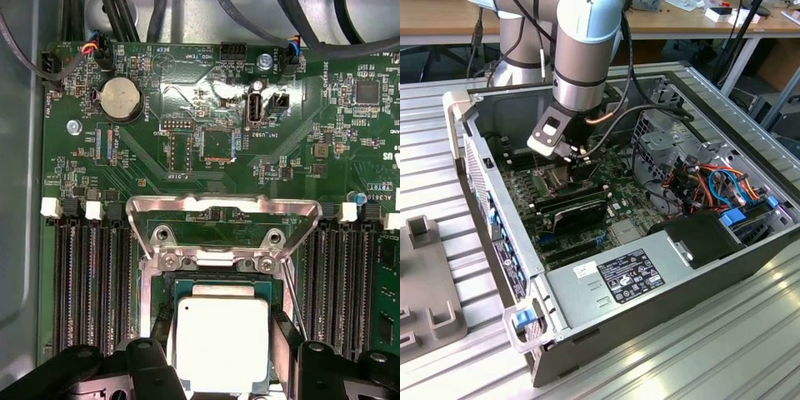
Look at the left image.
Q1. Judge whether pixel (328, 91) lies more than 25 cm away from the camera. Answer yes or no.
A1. No.

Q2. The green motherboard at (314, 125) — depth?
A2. Estimated at 16.5 cm.

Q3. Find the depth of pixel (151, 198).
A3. Close to 16.6 cm.

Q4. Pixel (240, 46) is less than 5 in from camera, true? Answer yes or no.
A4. No.

